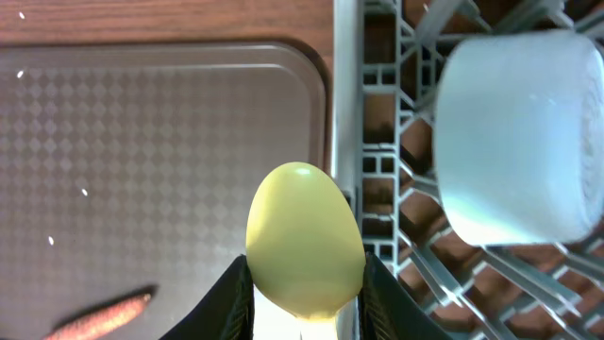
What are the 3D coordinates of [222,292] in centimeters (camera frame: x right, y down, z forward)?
(-1.8, 2.9, 7.2)

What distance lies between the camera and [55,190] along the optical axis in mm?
294

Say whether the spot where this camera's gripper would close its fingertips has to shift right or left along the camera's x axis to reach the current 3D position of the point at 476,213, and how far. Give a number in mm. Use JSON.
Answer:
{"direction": "right", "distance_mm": 82}

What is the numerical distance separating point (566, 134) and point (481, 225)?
50 millimetres

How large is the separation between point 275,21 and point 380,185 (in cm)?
16.4

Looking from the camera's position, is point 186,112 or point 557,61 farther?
point 186,112

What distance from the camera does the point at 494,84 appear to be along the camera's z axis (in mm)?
131

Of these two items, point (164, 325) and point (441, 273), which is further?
point (164, 325)

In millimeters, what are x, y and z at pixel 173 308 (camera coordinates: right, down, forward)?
(-115, 127, 276)

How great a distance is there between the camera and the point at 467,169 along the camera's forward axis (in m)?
0.13

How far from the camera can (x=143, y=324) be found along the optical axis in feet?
0.92

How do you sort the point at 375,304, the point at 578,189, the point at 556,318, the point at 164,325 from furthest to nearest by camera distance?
1. the point at 164,325
2. the point at 556,318
3. the point at 578,189
4. the point at 375,304

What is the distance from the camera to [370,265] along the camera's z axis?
0.08m

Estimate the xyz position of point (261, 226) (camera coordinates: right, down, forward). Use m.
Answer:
(-0.011, 0.017, 0.088)

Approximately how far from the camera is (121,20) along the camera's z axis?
283 millimetres

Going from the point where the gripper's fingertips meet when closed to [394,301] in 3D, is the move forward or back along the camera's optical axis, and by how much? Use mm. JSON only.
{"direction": "back", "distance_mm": 29}

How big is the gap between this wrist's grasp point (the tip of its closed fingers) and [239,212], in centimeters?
17.8

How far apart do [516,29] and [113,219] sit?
35.6 cm

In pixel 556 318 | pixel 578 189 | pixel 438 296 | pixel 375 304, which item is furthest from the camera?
pixel 556 318

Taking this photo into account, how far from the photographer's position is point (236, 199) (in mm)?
266

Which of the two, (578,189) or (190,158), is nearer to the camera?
(578,189)

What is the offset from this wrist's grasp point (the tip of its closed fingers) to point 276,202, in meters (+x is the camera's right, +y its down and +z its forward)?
(-0.006, -0.025, -0.007)

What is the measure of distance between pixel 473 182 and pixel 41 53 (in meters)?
0.38

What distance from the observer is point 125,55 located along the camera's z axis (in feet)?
0.91

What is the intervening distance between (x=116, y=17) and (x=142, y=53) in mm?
48

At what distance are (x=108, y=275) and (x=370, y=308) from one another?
302mm

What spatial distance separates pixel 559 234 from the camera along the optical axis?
0.444ft
